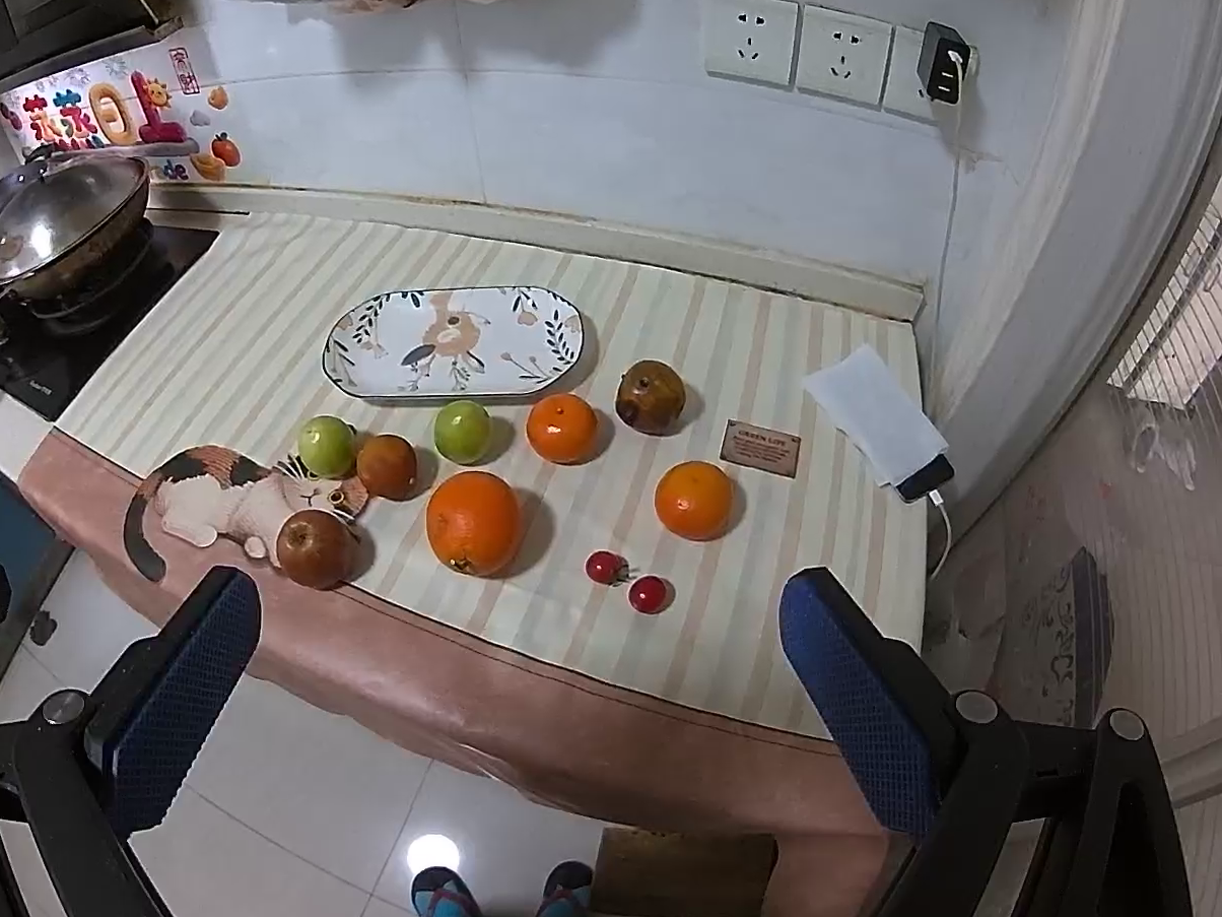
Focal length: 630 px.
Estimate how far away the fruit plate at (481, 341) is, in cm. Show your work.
Real span ≈ 27.9 cm
Edge pixels: (324, 347), (582, 339)
Span in the image = √((582 - 324)² + (347 - 339)²) = 258 px
Distance from the camera = focal length × real span / span in the image = 630 × 27.9 / 258 = 68.1 cm
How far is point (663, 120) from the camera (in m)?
0.604
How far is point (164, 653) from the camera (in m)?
0.083
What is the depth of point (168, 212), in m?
0.984
